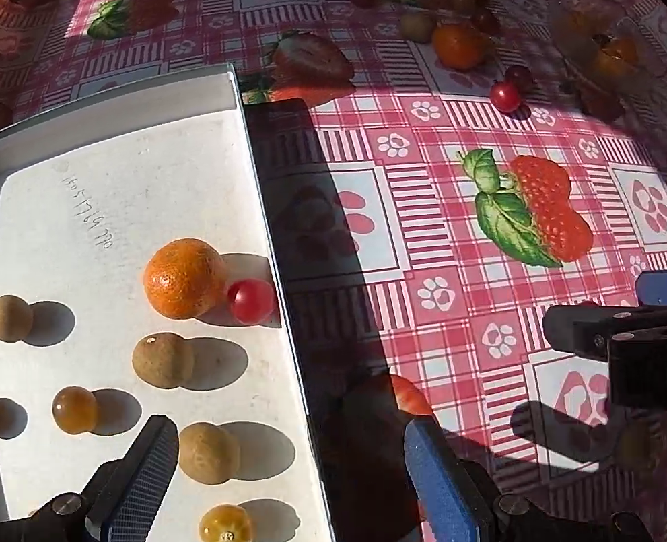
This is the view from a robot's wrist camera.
Q: How far into the scene is the cherry tomato seen at (252, 300), counting from the camera? Use centimetres. Number only.
A: 17.8
Q: Compare the surface at (250, 239) with the mandarin seen at (184, 279): which one is closer to the camera?
A: mandarin seen at (184, 279)
Q: which is nearer, the surface at (115, 231) or the surface at (52, 484)
A: surface at (52, 484)
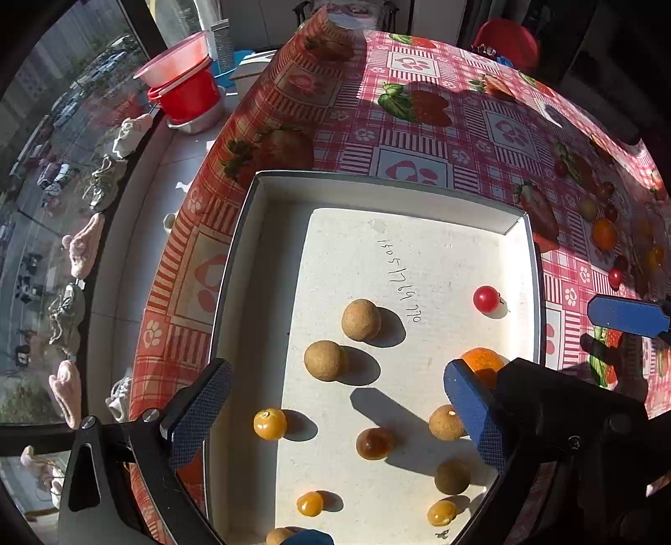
Q: How far into the scene is the cherry tomato seen at (485, 299), counting from the camera? Use centimetres. Number only.
A: 16.0
Q: Compare the surface at (439, 428) with the bench cloth seen at (419, 138): which one is closer to the camera?
A: surface at (439, 428)
Q: which is nearer, the tray seen at (235, 268) or the red buckets seen at (188, 90)
A: tray
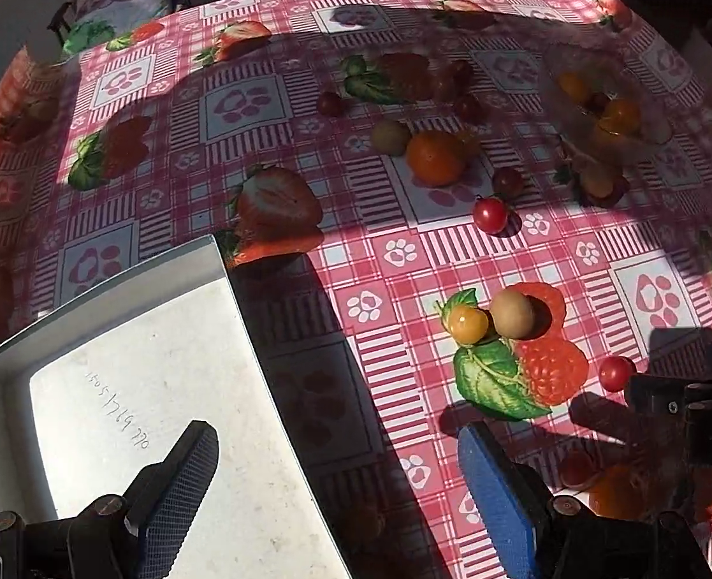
Q: How far into the scene is the surface at (178, 307), counting from the camera? Use centimetres. Number only.
A: 21.7
Q: Compare the surface at (183, 160) with the white tray seen at (130, 397): which one is closer to the camera?
A: white tray seen at (130, 397)
Q: which is nearer, the surface at (23, 493) or the surface at (329, 116)
A: surface at (23, 493)
